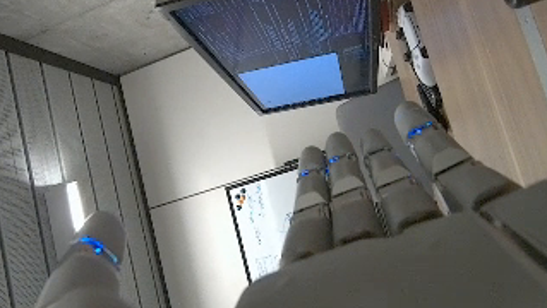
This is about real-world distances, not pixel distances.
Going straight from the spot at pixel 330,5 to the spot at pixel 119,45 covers 1.76 metres.
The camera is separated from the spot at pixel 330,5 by 0.68 metres.
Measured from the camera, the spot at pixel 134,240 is 2.22 metres away.
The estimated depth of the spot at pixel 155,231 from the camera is 2.41 metres.
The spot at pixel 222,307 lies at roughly 2.31 metres from the camera.
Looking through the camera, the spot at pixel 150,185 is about 2.43 metres away.
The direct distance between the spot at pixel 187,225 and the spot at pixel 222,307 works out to 0.50 metres.
